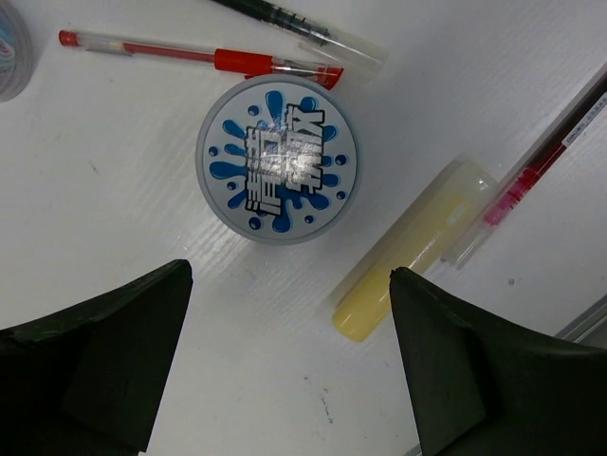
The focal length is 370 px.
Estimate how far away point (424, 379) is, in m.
0.108
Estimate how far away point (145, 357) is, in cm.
11.1
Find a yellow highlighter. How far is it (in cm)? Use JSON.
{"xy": [462, 190], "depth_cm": 20.0}
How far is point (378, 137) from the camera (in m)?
0.201
